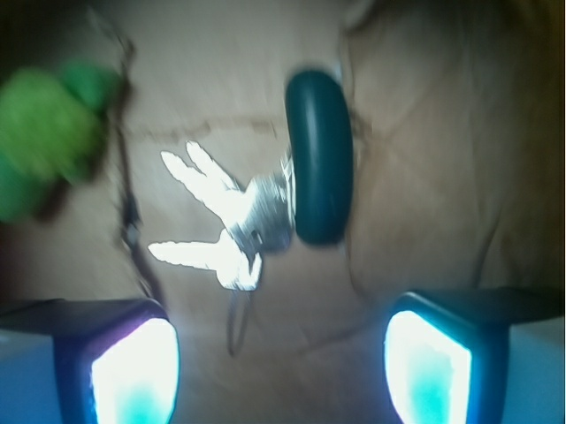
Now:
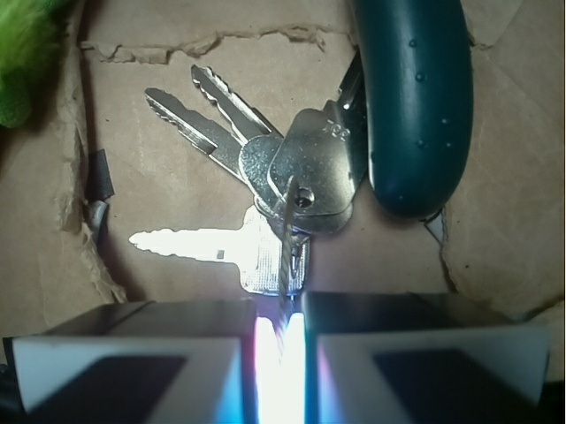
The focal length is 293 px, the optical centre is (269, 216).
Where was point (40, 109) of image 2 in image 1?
[93, 170]
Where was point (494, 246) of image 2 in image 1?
[379, 264]
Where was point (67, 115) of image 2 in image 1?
[112, 175]
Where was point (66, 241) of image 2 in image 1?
[113, 252]
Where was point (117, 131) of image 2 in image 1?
[143, 183]
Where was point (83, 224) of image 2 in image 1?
[123, 242]
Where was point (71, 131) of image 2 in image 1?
[114, 185]
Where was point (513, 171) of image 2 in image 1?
[395, 217]
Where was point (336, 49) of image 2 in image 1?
[282, 131]
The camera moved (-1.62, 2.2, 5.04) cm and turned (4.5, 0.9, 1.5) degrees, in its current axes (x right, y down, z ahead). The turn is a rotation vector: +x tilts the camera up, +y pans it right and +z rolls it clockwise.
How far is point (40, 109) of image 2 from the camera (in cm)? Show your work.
In image 1: (93, 170)
Lens distortion: too large to triangulate
Depth ≈ 7.9 cm
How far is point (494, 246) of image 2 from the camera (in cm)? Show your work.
In image 1: (379, 264)
Lens distortion: too large to triangulate
Depth ≈ 8.0 cm
